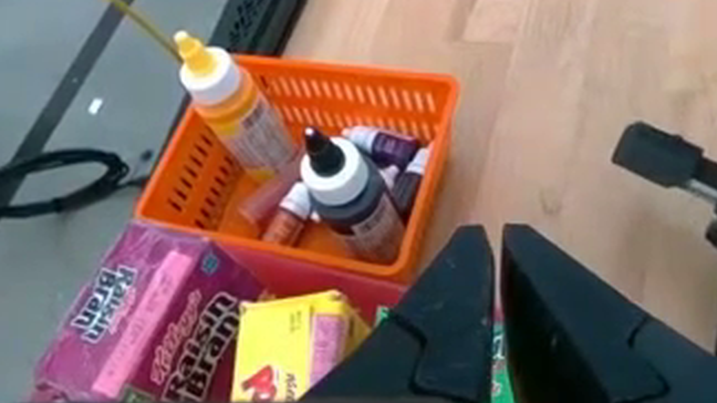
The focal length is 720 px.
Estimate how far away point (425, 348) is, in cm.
6.7
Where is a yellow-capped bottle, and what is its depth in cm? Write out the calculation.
Position in the image: (231, 105)
Edge pixels: (206, 123), (255, 82)
Apparent span = sqrt((255 - 206)^2 + (123 - 82)^2) = 64 px
Actual span: about 3.3 cm
Depth = focal length * actual span / apparent span = 720 * 3.3 / 64 = 37.1 cm
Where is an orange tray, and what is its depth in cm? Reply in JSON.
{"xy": [330, 96], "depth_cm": 40.8}
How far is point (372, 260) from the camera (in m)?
0.346
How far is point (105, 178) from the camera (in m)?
1.508
